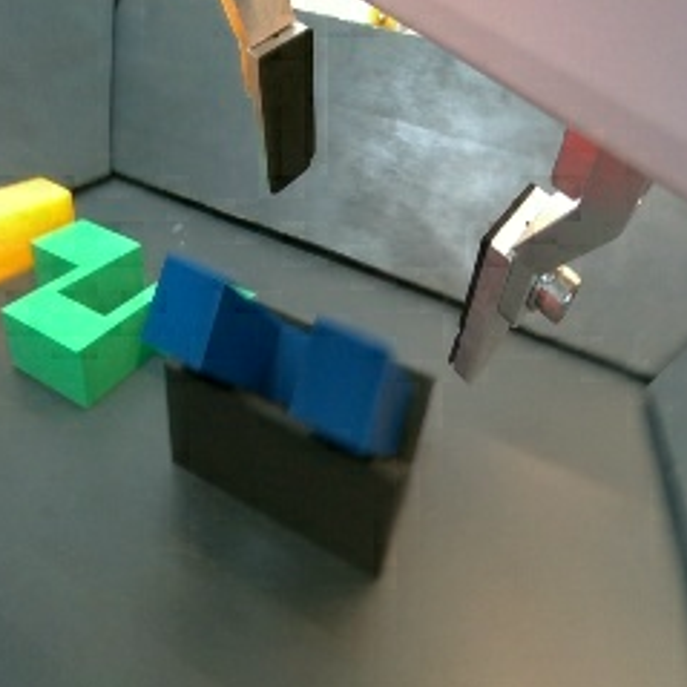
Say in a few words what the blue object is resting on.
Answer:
A dark, upright block
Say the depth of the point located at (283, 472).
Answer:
8.2 inches.
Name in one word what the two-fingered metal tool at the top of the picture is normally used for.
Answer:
Gripping
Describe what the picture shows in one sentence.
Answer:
A robot gripper with two open fingers hangs over a grey-walled bin holding a blue piece on a dark block, with green and yellow blocks off to the left.
